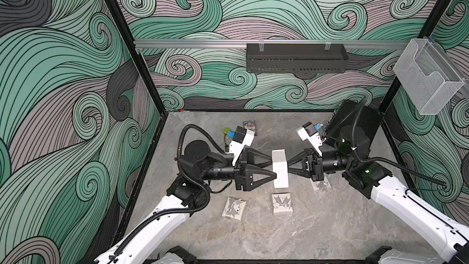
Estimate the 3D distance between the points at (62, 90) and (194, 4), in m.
0.526
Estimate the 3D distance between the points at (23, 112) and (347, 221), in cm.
101.8
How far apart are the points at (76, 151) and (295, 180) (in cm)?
77.4
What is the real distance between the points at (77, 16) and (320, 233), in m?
1.070
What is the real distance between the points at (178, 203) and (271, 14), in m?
0.747
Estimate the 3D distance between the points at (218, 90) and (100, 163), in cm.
60.8
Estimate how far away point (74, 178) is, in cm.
70.1
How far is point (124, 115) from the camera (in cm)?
95.3
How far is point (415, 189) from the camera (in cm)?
100.0
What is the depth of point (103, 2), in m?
0.820
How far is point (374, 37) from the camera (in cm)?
96.7
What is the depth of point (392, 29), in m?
0.943
